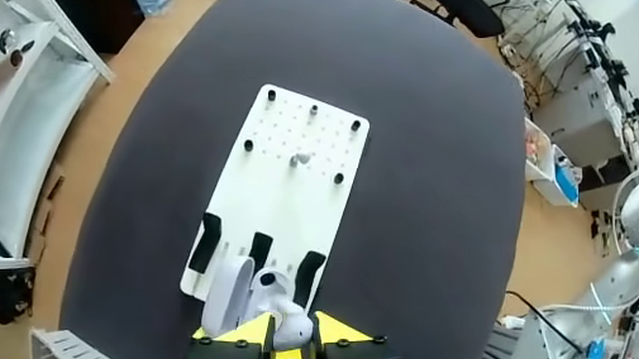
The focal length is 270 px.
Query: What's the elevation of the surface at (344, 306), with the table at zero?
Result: ~0.000 metres.
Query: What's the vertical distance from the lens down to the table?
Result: ~0.329 metres.
